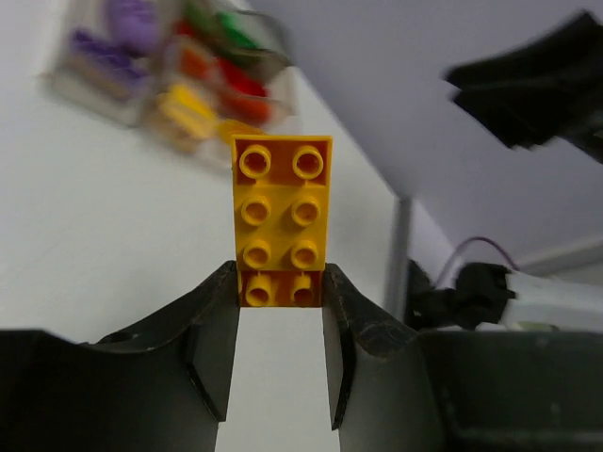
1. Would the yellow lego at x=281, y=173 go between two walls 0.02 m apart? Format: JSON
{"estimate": false}
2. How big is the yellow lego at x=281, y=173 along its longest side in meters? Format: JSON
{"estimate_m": 0.062}
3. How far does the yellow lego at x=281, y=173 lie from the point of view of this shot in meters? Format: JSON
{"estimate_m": 0.126}
